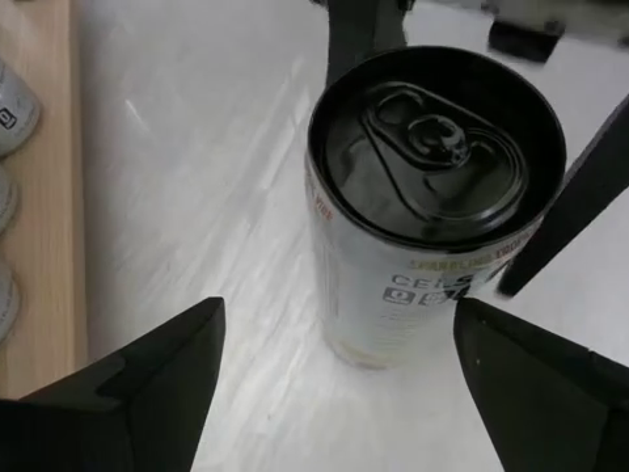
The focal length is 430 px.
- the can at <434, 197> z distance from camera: 102 millimeters.
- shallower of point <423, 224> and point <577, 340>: Point <423, 224>.
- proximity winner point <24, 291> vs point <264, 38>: Point <24, 291>.
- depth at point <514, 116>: 107 millimeters.
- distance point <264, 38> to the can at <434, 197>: 271 millimeters.
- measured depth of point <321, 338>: 230 millimeters.
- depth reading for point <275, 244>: 254 millimeters.
